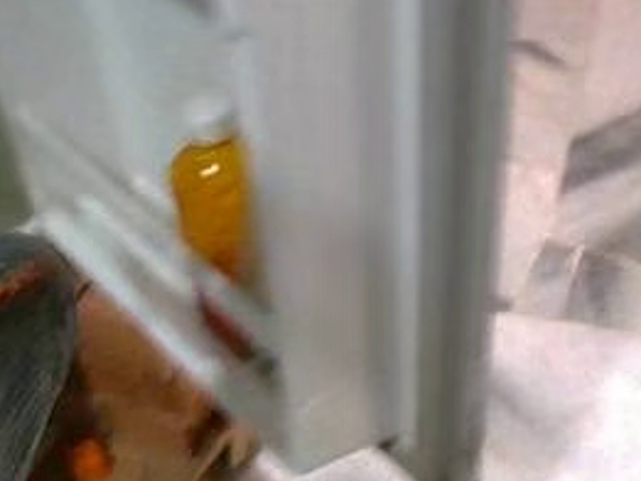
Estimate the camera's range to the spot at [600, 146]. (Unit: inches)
50.9in
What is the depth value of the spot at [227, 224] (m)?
0.567m
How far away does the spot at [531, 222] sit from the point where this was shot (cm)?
119.3cm
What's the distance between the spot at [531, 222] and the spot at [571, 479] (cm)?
35.3cm
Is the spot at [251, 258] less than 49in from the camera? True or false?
true
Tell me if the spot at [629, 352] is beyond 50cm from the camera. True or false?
true
